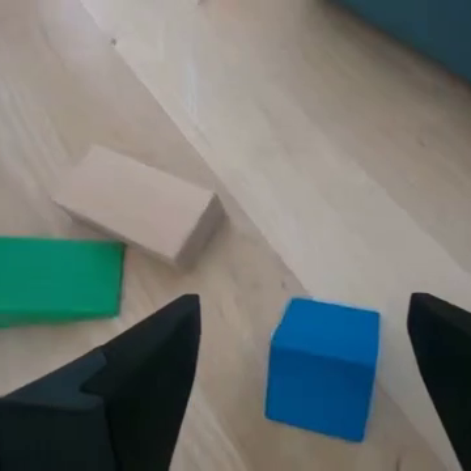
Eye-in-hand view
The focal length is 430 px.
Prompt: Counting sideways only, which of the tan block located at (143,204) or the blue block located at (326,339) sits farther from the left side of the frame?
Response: the blue block

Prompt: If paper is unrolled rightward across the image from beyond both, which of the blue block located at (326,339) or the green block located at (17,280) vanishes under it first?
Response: the green block

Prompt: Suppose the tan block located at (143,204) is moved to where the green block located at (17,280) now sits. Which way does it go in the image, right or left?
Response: left

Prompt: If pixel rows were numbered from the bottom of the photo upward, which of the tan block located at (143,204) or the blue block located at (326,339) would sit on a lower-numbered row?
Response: the blue block

